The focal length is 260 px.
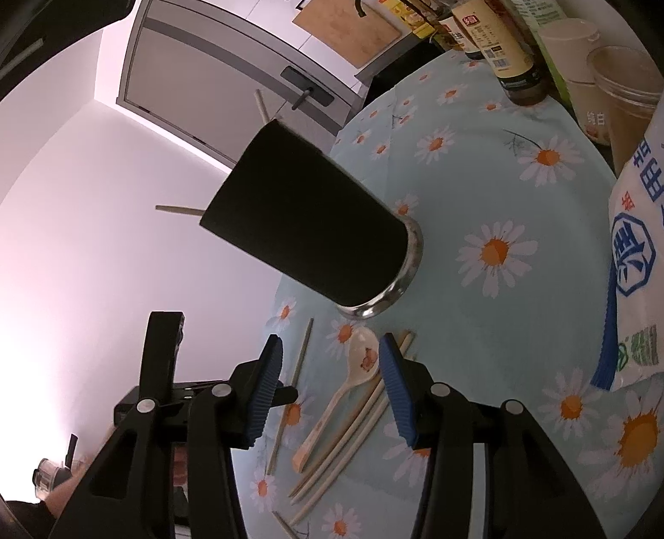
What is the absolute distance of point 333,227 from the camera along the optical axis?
0.605ft

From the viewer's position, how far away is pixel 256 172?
15.3 cm

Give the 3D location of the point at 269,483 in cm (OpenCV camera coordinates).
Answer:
(-6.6, 22.9, 20.5)

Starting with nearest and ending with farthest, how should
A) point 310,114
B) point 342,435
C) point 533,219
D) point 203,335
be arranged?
point 533,219 → point 342,435 → point 310,114 → point 203,335

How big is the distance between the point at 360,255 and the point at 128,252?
4.695 feet

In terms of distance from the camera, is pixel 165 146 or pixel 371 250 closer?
pixel 371 250

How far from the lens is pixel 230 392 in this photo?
0.073 metres

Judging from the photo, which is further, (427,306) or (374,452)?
(427,306)

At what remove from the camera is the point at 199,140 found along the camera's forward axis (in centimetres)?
136.8

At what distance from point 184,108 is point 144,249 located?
861mm

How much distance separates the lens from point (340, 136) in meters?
0.639

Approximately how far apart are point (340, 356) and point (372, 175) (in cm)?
26.5

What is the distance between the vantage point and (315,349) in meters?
0.270

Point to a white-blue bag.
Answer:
(642, 250)

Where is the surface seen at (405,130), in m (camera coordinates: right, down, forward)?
(0.116, -0.219, 0.359)

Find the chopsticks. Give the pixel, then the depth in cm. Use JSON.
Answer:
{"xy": [359, 437], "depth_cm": 16.4}

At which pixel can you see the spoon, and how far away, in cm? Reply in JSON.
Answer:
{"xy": [352, 377], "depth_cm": 20.5}

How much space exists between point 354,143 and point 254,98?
0.956 metres

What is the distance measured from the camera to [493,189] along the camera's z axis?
0.592 feet

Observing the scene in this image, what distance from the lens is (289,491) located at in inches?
7.11
